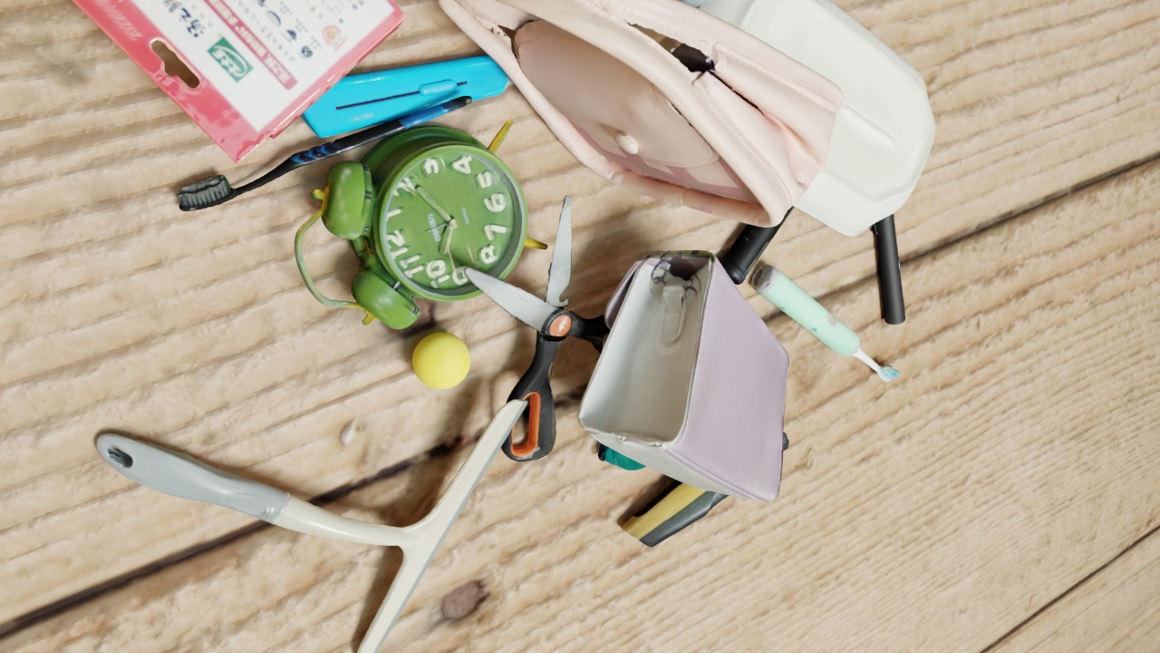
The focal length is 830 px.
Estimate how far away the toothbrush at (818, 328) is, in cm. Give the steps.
Edges: (755, 271), (892, 380)
Physical size across the view ≈ 16.4 cm
Size in the image = √((892 − 755)² + (380 − 271)²) = 175 px
Depth = focal length × physical size / size in the image = 830 × 16.4 / 175 = 77.8 cm
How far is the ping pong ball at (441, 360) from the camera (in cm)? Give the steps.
Edges: (411, 360), (470, 360)
Physical size across the view ≈ 4.2 cm
Size in the image = 470 − 411 = 59 px
Depth = focal length × physical size / size in the image = 830 × 4.2 / 59 = 59.1 cm
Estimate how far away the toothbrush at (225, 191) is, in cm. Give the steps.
Edges: (178, 201), (469, 102)
Physical size across the view ≈ 18.8 cm
Size in the image = √((469 − 178)² + (201 − 102)²) = 307 px
Depth = focal length × physical size / size in the image = 830 × 18.8 / 307 = 50.8 cm
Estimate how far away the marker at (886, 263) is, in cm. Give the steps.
Edges: (883, 219), (894, 324)
Physical size across the view ≈ 10.2 cm
Size in the image = √((894 − 883)² + (324 − 219)²) = 106 px
Depth = focal length × physical size / size in the image = 830 × 10.2 / 106 = 79.9 cm
